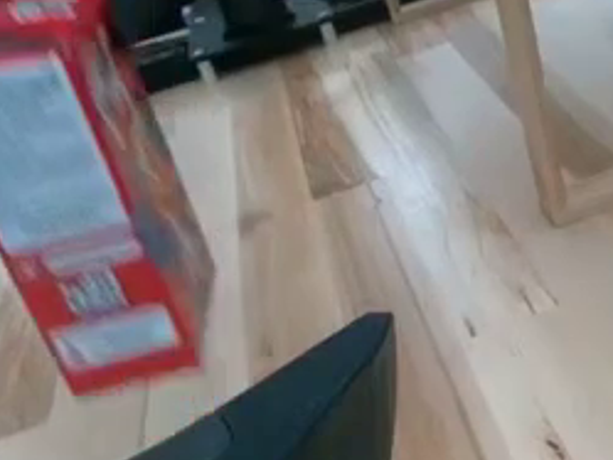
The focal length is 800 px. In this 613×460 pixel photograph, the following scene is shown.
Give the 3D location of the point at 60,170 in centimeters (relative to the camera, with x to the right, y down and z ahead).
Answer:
(-7.1, -1.8, 25.8)

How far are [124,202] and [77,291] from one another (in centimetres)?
3.6

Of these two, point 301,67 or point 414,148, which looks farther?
point 301,67

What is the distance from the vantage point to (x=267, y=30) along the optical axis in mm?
716

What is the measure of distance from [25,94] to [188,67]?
0.49 m

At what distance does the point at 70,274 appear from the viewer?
276 mm

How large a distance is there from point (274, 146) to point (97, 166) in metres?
0.28

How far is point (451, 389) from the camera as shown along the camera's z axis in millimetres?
292

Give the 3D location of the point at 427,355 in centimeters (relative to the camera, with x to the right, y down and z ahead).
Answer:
(4.8, 5.0, 31.3)

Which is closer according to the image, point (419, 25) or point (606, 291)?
point (606, 291)

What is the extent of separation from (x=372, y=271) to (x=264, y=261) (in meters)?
0.07

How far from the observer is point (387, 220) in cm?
40.6

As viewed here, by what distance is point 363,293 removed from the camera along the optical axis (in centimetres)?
35.9

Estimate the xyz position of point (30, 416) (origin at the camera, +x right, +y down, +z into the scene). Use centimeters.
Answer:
(-11.9, 8.4, 39.3)

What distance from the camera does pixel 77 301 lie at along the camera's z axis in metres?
0.28

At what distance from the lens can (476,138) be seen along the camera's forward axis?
1.493 ft

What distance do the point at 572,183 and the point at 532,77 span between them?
0.266 feet

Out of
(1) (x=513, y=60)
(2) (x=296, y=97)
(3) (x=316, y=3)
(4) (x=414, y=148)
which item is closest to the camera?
(1) (x=513, y=60)

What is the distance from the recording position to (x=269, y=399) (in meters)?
0.08

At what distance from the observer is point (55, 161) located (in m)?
0.26

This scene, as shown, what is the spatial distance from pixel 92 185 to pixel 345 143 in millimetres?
259

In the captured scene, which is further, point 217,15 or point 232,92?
point 217,15

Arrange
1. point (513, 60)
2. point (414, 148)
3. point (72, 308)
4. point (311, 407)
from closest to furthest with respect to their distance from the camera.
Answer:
1. point (311, 407)
2. point (72, 308)
3. point (513, 60)
4. point (414, 148)
